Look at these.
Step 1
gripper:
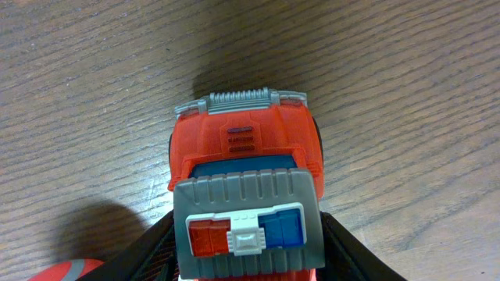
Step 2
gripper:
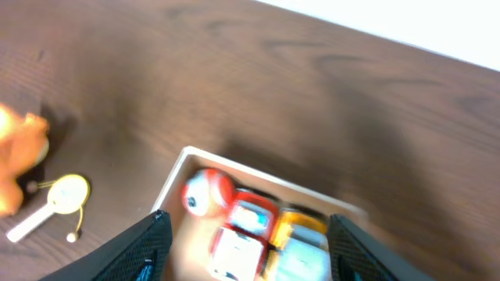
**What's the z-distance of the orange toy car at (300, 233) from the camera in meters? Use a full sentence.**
Seen from the camera, the orange toy car at (300, 233) lies at a depth of 0.263 m.

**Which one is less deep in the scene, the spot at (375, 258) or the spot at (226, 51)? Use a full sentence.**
Looking at the spot at (375, 258) and the spot at (226, 51), the camera sits closer to the spot at (375, 258).

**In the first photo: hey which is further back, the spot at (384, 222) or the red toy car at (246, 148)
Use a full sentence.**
In terms of distance to the camera, between the spot at (384, 222) and the red toy car at (246, 148) the larger belongs to the spot at (384, 222).

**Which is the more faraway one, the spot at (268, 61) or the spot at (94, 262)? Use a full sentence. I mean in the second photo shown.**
Between the spot at (268, 61) and the spot at (94, 262), the one lying at greater depth is the spot at (268, 61).

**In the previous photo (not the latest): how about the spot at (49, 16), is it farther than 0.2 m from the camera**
no

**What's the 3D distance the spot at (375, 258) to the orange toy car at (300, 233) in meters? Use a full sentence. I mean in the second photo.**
The estimated distance from the orange toy car at (300, 233) to the spot at (375, 258) is 0.211 m.

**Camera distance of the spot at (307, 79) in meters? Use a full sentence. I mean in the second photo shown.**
The distance between the camera and the spot at (307, 79) comes out to 0.419 m.

